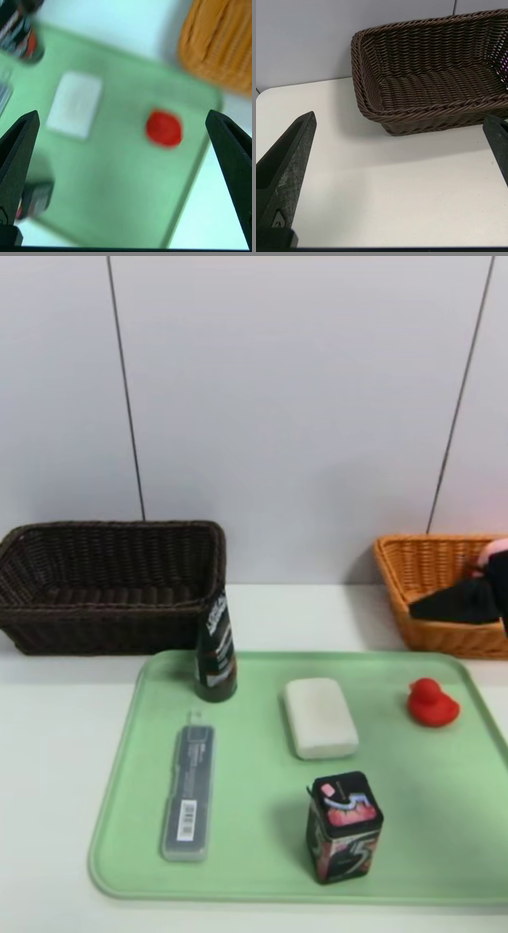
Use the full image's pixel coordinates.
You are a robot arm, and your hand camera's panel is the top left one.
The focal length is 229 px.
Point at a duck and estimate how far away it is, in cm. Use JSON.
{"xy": [163, 128], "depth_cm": 27.9}
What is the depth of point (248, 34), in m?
0.306
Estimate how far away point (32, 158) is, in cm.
32.2
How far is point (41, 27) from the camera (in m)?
0.364
